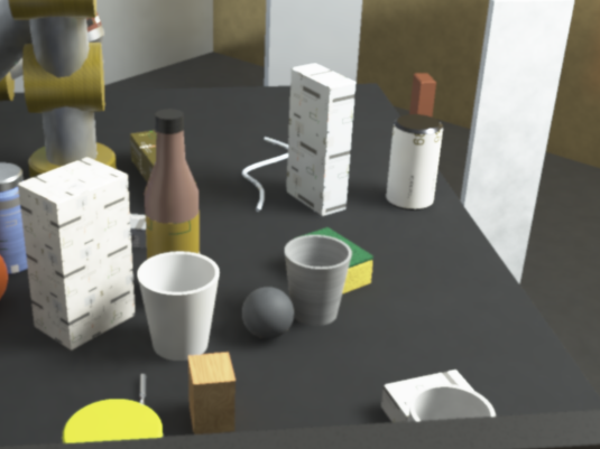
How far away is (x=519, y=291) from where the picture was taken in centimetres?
109.3

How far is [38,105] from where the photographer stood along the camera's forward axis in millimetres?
1215

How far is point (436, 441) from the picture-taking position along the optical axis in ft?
1.175

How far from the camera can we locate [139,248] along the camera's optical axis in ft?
3.749

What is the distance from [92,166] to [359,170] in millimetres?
542

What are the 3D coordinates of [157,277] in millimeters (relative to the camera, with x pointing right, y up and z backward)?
(-153, -57, -952)

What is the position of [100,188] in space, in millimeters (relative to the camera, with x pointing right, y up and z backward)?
(-204, 37, -899)

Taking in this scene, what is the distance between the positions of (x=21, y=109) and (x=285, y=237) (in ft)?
2.106

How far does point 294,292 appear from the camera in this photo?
0.994 metres

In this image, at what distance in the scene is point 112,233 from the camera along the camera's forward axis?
935 mm

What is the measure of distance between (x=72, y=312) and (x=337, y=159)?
0.447 meters

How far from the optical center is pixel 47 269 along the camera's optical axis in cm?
91.5

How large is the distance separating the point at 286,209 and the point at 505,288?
0.325m

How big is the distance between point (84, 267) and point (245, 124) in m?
0.660

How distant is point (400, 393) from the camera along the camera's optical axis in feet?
2.841

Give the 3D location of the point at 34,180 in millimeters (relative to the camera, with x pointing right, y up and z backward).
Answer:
(-273, 45, -901)

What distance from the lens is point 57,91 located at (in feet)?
3.945
